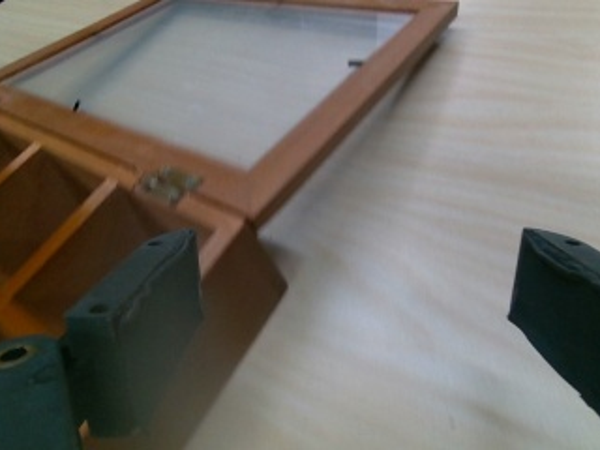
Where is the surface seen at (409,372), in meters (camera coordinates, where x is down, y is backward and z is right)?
(0.053, -0.145, 0.040)

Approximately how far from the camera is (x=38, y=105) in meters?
0.229

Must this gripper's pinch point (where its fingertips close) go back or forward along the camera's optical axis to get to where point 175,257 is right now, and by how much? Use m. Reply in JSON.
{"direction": "back", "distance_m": 0.026}

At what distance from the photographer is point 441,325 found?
151mm

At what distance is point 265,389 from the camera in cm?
15.7

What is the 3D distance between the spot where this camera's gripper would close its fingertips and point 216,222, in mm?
55

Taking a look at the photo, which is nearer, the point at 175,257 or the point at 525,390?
the point at 175,257

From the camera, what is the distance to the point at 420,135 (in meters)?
0.206

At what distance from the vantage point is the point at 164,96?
292mm

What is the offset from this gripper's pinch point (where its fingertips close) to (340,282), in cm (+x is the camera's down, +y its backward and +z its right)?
(1.8, -6.1, 0.3)

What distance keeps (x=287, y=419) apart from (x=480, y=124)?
162mm

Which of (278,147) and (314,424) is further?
(278,147)

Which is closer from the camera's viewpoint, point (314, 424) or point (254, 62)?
point (314, 424)

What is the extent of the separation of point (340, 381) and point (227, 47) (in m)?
0.255

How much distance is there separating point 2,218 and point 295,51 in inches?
7.75

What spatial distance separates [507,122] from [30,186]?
23.2cm

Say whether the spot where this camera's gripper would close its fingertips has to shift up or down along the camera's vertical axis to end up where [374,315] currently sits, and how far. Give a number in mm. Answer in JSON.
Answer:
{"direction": "down", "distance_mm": 30}

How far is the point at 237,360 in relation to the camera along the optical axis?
0.164 m

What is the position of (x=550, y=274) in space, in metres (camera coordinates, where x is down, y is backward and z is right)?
(0.009, -0.070, 0.045)

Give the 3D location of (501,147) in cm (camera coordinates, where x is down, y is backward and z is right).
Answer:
(-3.7, -18.8, 9.6)

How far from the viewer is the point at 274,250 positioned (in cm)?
19.1

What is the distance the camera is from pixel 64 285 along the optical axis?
0.160 meters

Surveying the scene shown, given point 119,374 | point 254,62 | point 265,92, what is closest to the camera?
point 119,374

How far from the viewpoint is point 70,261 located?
16.0 centimetres

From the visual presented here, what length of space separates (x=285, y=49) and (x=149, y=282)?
247mm

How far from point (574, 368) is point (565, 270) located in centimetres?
1.7

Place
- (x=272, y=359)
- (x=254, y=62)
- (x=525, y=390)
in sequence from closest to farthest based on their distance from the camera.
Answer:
(x=525, y=390)
(x=272, y=359)
(x=254, y=62)
